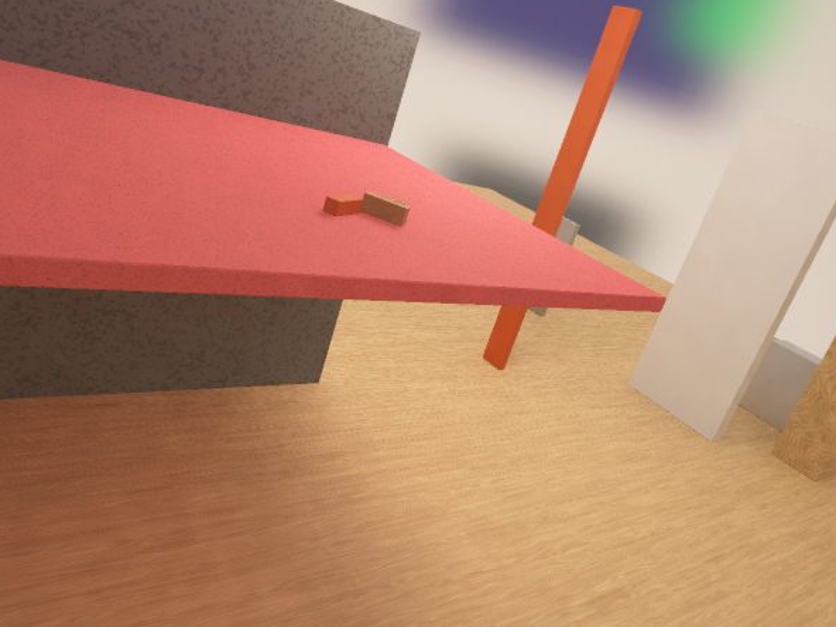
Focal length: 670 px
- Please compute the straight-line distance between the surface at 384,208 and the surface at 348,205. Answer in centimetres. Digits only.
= 7.3
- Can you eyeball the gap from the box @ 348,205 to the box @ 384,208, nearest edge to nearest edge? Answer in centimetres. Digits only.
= 1.4
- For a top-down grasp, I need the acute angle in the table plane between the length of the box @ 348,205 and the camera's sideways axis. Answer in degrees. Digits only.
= 64
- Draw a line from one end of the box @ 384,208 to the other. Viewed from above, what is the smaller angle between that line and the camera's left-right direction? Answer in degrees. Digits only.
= 17
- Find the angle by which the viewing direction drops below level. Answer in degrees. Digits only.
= 20
